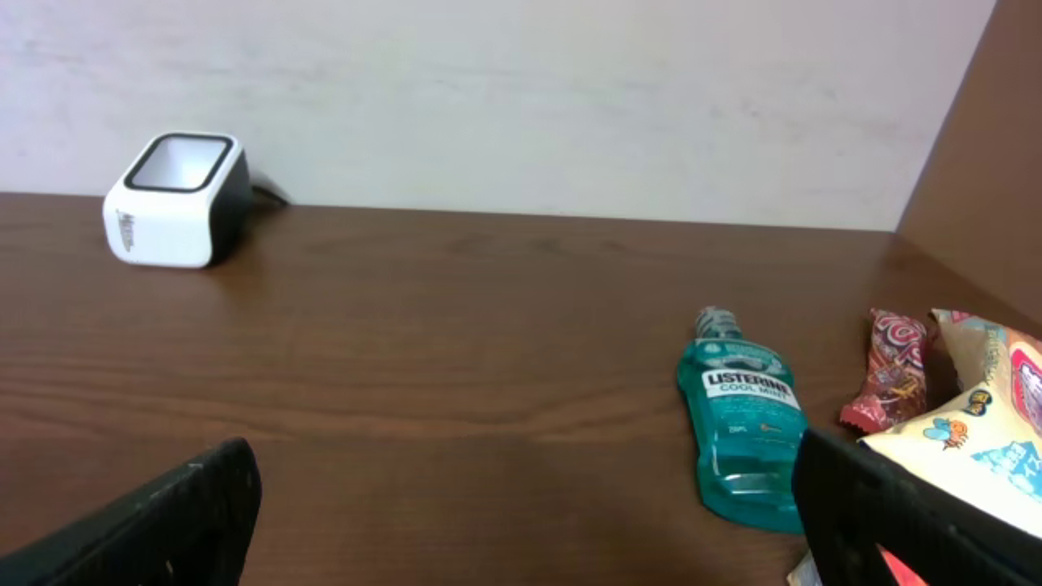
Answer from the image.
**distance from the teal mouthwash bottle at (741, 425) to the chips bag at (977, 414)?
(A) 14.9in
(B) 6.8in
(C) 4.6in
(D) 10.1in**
C

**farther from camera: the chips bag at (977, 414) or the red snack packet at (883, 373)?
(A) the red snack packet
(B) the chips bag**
A

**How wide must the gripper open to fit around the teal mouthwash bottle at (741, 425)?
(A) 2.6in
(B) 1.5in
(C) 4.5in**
A

